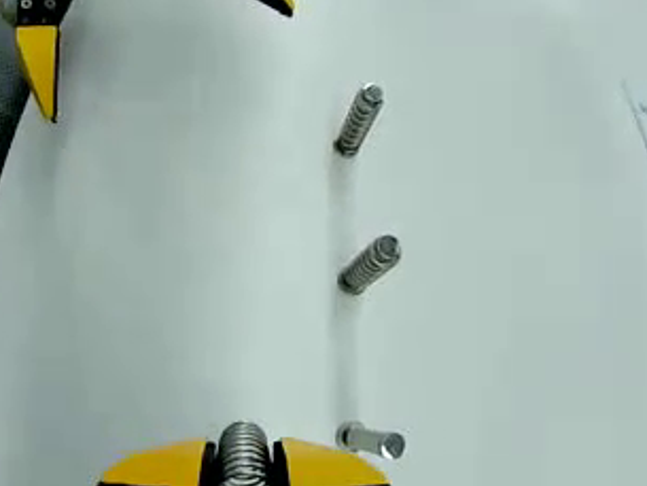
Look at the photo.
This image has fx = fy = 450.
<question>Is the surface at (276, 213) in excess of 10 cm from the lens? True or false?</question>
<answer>True.</answer>
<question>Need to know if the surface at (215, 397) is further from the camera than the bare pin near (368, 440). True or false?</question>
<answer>True.</answer>
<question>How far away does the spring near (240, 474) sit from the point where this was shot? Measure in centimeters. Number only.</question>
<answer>10.0</answer>
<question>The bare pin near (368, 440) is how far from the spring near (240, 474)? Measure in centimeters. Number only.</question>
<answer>9.8</answer>
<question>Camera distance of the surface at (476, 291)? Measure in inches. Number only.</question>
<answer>10.6</answer>
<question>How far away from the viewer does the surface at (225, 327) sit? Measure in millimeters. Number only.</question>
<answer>227</answer>
